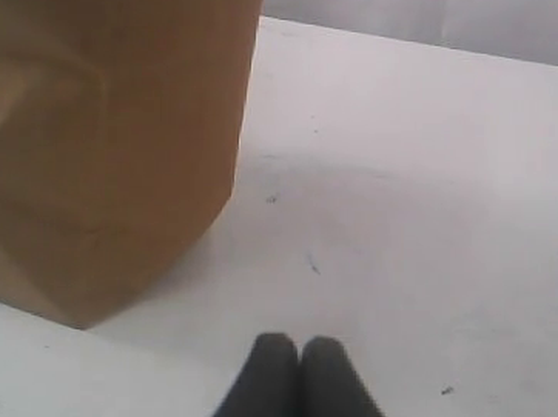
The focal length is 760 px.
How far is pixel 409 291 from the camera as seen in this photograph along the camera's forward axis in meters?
0.409

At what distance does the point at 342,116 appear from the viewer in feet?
1.906

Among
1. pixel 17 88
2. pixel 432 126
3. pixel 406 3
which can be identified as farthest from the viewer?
pixel 406 3

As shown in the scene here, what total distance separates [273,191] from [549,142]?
230 mm

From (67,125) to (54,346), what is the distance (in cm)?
10.3

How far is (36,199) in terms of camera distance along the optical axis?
1.154 ft

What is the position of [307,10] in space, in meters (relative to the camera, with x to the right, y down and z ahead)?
(0.030, -0.211, 0.800)

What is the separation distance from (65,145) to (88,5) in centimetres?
6.6

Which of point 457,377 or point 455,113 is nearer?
point 457,377

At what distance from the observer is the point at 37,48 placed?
1.044ft

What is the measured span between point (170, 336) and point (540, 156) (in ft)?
1.052

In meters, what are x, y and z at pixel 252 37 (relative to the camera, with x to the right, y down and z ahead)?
(-0.013, -0.084, 0.371)

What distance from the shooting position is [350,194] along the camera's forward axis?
1.600 ft

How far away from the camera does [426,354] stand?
37.0cm

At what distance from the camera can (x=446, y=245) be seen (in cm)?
44.9

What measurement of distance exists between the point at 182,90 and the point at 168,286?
0.111 m

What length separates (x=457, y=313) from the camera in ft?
1.305

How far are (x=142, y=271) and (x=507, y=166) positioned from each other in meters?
0.283

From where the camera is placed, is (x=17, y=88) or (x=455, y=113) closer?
(x=17, y=88)

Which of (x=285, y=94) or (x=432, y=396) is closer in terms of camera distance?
(x=432, y=396)

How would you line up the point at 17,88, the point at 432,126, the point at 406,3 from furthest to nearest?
the point at 406,3, the point at 432,126, the point at 17,88

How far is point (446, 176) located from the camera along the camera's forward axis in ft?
1.691

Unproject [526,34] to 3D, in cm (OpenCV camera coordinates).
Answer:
(24.7, -17.4, 75.1)
